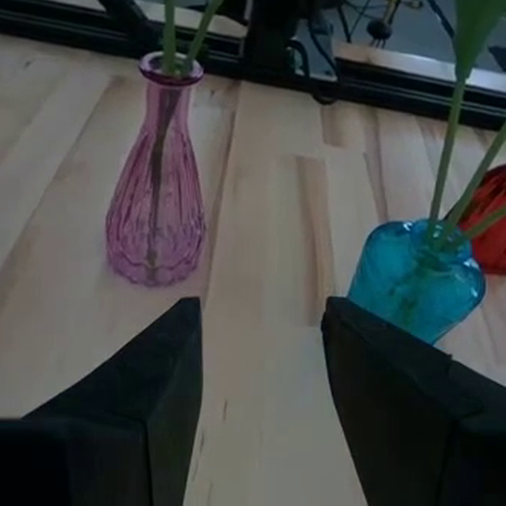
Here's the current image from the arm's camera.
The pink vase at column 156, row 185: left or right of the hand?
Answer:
left
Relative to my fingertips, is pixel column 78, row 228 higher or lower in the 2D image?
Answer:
higher
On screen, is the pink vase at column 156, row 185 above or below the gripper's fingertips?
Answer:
above
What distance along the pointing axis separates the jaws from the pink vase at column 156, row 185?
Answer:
7.7 in
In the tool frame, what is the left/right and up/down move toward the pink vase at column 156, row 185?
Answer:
left: 2.0 in / down: 0.9 in
